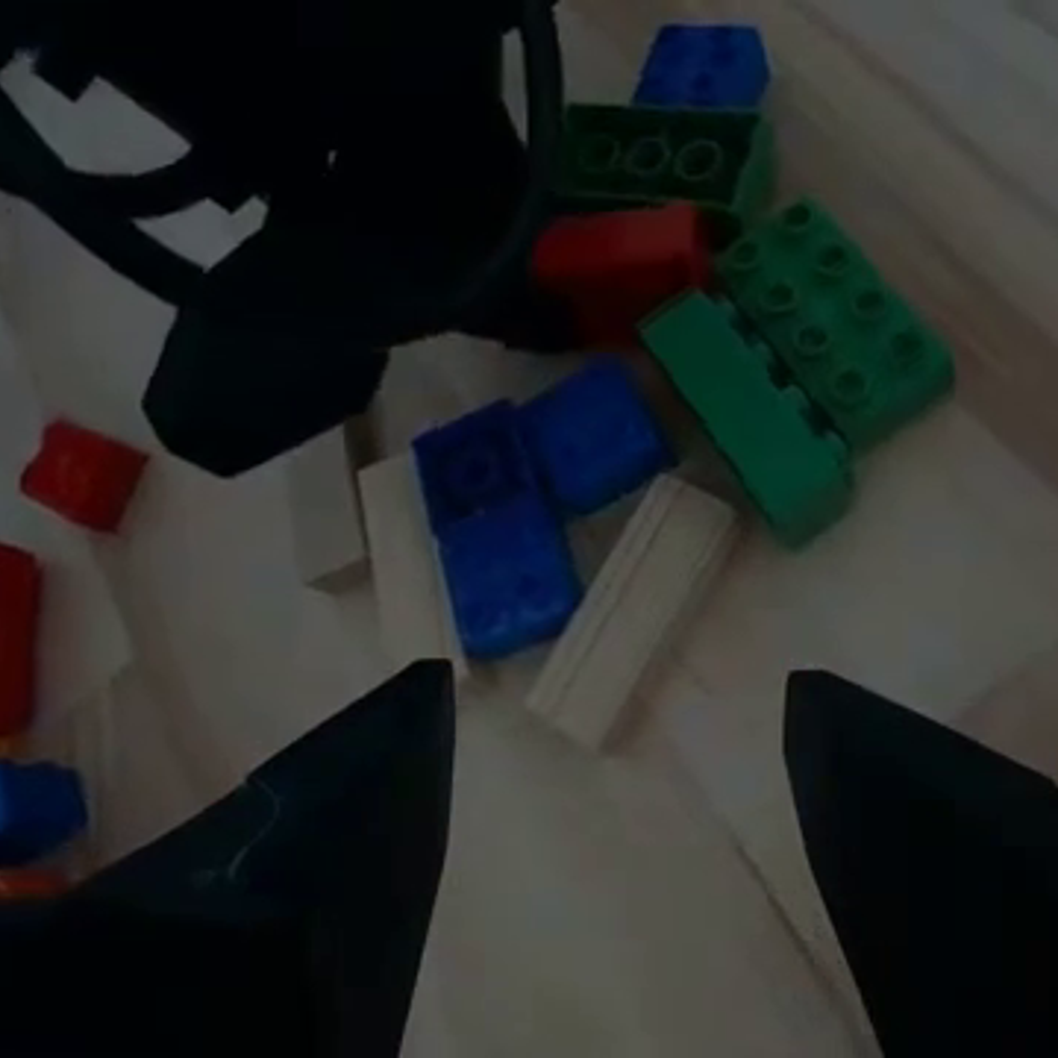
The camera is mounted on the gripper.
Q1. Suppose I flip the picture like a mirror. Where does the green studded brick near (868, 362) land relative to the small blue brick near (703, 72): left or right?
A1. Left.

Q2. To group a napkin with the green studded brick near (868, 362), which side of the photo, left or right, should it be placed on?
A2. Right.

